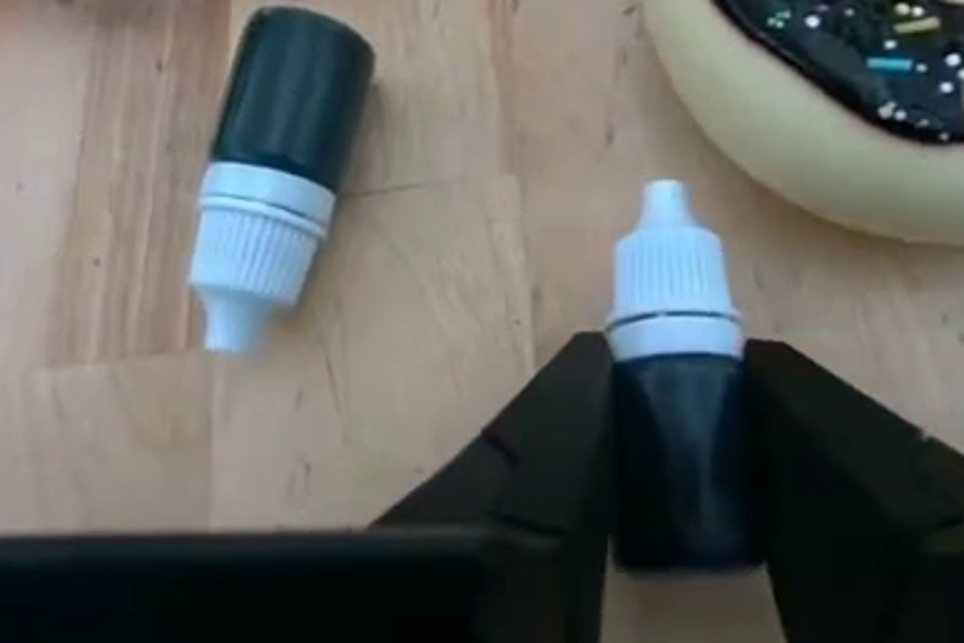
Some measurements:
Lengthwise, the small bottle comes in at around 0.048 m.
Measured across, the small bottle comes to 0.014 m.
The small bottle has a depth from the camera of 0.090 m.
